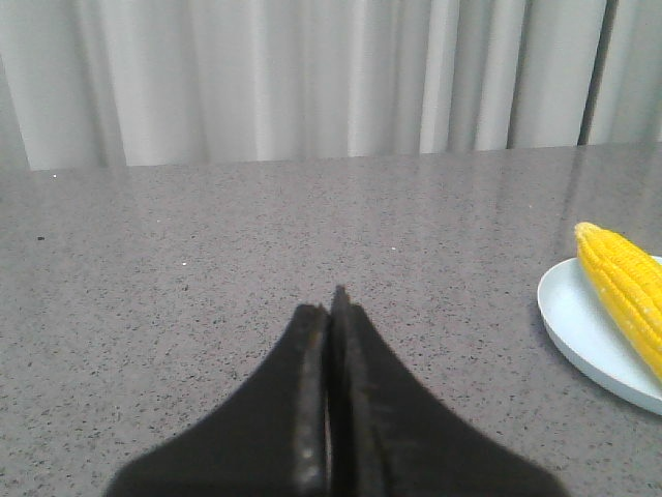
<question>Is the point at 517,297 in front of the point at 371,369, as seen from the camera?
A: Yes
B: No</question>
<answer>B</answer>
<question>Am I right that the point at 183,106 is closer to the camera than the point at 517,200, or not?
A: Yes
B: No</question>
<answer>B</answer>
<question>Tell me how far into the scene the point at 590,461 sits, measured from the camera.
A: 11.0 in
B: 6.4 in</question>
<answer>A</answer>
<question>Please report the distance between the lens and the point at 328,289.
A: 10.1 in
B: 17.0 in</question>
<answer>B</answer>
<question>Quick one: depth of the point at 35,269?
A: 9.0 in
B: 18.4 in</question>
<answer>B</answer>
